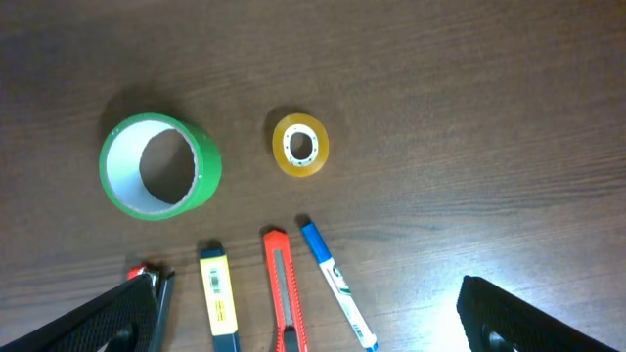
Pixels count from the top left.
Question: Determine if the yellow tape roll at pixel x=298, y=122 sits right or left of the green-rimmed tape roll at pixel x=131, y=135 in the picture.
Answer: right

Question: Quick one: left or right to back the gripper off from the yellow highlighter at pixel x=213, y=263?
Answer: right

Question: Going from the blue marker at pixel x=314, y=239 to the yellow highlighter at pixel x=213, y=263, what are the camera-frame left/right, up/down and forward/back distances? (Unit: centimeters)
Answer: 9.5 to the left; 2.3 down; 0.0 forward

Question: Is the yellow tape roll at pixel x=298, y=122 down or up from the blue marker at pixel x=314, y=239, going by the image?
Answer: up

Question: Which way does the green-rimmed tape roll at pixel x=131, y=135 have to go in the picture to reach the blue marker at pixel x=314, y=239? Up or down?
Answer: down

